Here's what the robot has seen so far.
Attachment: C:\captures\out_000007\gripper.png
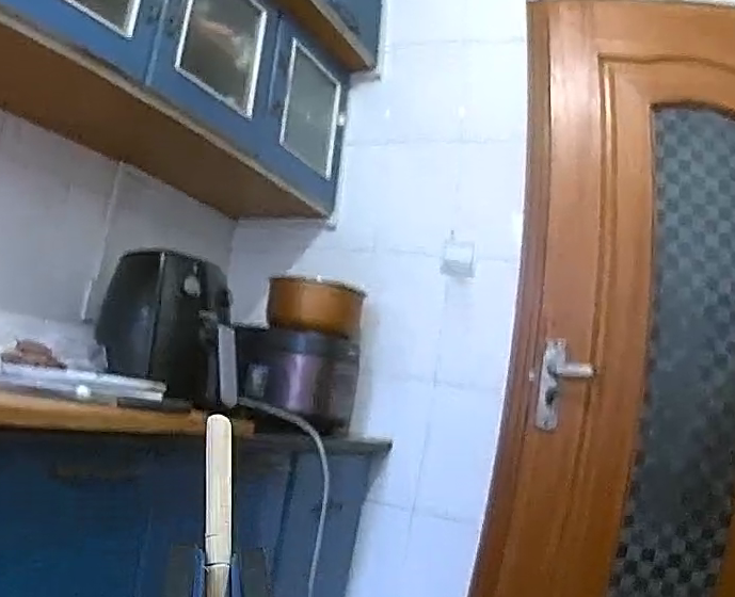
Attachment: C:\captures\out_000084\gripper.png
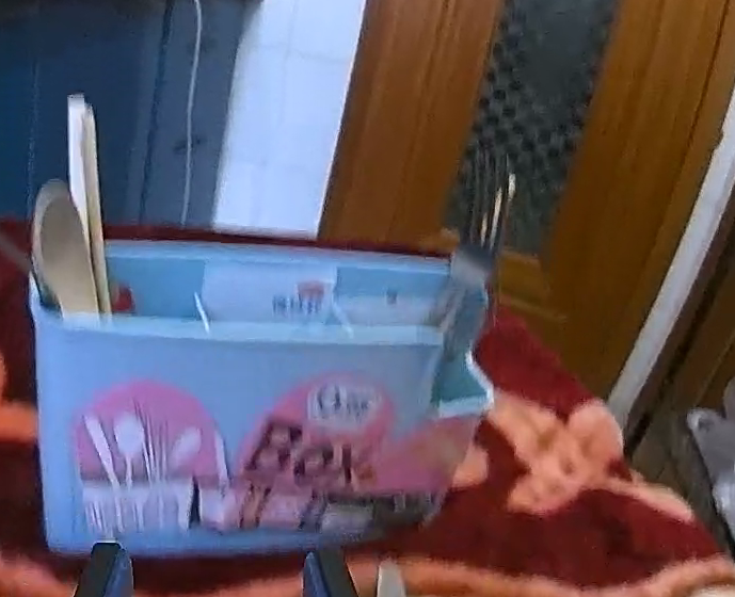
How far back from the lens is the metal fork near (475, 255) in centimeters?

30

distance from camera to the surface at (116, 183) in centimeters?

120

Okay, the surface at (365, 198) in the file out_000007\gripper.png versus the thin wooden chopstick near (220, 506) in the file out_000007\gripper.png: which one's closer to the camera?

thin wooden chopstick near (220, 506) in the file out_000007\gripper.png

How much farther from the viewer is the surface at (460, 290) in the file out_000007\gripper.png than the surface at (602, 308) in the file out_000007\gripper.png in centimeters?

21

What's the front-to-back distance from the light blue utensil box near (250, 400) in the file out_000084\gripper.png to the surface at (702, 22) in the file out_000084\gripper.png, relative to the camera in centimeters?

105

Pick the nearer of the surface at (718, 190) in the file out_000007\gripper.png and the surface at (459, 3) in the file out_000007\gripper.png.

surface at (718, 190) in the file out_000007\gripper.png

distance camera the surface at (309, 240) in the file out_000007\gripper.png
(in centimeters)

170

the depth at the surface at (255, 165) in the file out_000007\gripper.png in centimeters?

135

